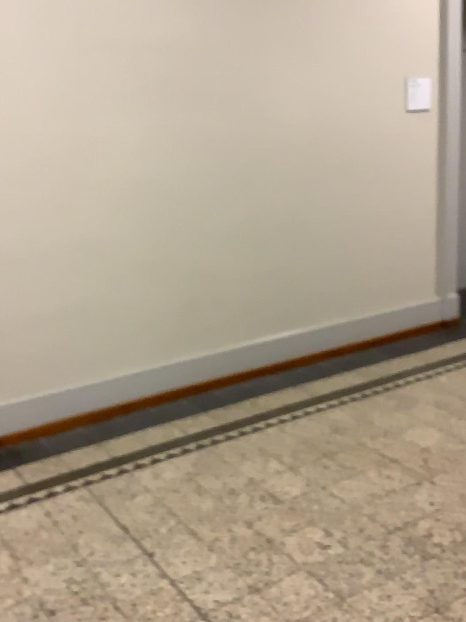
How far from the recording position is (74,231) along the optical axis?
362 centimetres

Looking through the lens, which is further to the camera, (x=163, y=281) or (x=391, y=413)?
(x=163, y=281)

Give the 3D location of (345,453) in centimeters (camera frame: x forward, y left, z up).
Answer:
(329, -52, -65)

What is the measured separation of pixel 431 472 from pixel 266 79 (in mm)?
2361

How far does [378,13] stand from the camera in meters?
4.42

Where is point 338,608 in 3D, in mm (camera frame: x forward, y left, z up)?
(2258, -331, -929)

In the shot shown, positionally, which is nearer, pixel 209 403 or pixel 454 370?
pixel 209 403

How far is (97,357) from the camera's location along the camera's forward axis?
3836mm

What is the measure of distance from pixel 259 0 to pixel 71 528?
2.96 meters

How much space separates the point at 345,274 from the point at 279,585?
104 inches

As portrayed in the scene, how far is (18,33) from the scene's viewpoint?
3.28m

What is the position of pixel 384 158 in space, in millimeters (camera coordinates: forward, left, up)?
(4689, -1010, 1010)

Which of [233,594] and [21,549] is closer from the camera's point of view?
[233,594]

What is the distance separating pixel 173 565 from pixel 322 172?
2.70 m

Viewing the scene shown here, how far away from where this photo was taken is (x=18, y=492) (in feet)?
10.1

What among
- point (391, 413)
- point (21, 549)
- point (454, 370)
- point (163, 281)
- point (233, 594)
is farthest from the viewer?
point (454, 370)

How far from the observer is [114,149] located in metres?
3.66

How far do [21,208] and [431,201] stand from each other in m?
2.89

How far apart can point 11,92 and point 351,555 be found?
8.28 ft

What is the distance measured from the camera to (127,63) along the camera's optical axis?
142 inches

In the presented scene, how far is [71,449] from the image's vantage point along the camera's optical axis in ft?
11.4

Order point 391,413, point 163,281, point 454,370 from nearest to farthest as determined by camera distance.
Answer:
point 391,413 < point 163,281 < point 454,370

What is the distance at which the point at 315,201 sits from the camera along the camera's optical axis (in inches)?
175
